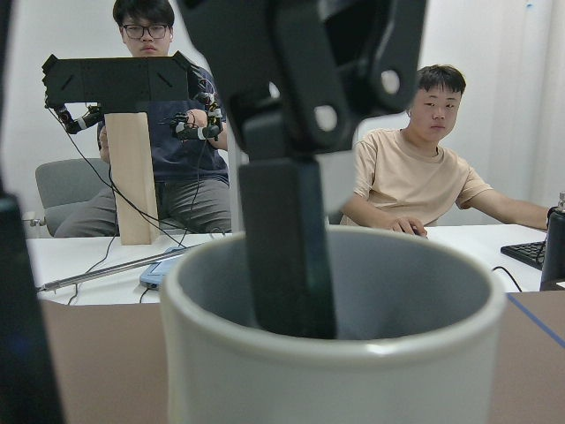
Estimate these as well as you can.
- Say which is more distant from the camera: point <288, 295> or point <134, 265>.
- Point <134, 265>
